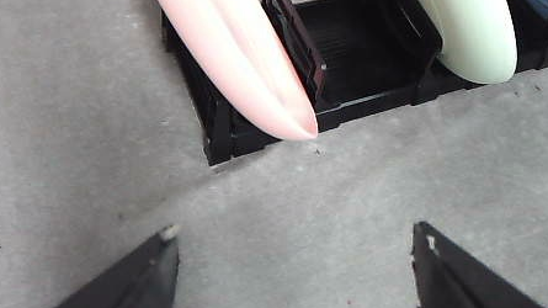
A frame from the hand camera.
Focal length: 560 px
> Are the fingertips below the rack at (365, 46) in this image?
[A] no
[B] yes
B
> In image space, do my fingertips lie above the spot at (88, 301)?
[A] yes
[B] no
A
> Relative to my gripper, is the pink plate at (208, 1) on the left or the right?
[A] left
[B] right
A
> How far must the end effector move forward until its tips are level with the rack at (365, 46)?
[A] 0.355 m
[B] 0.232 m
A
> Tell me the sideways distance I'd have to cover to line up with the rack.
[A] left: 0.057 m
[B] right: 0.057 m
B
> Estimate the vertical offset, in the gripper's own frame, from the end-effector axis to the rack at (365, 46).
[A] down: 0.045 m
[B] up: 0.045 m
A
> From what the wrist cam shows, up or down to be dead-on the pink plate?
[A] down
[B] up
B
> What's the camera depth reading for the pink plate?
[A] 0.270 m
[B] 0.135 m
A
